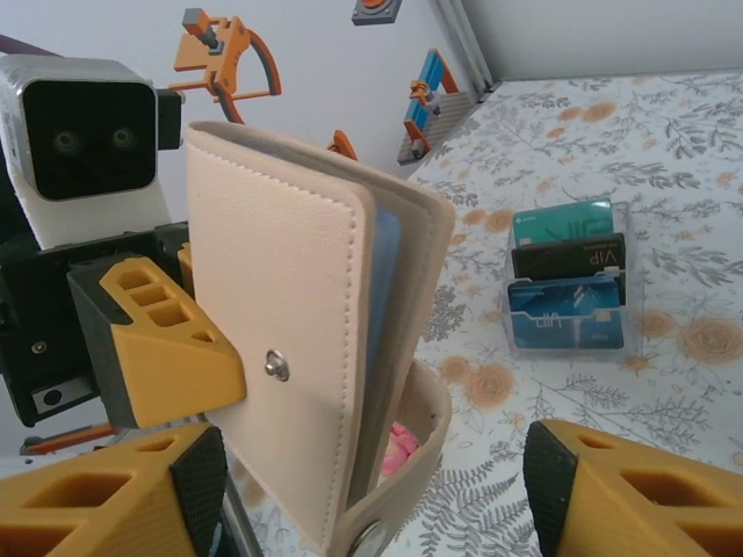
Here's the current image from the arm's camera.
Scanning this photo from bottom to top, which do you reach first, the loose strap located at <432, 435> or the dark card located at <569, 257>? the loose strap
Would a small move of the gripper to the camera's right take it farther from the dark card located at <569, 257>? no
With view-space z negative in front of the camera, would the dark card located at <569, 257> or the loose strap located at <432, 435> have a z of smaller magnitude? Answer the loose strap located at <432, 435> or the dark card located at <569, 257>. the loose strap
Starting at the metal stud located at <276, 366> and applying the offset to the dark card located at <569, 257> twice, on which side of the dark card located at <569, 257> do you land, right or left? right
A helper must lay a rope straight from the camera to one object. Which requires the shortest rope, the dark card located at <569, 257> or the metal stud located at <276, 366>? the metal stud
Excluding the object nearer the right edge of the view, which one remains, the metal stud located at <276, 366> or the loose strap located at <432, 435>? the metal stud
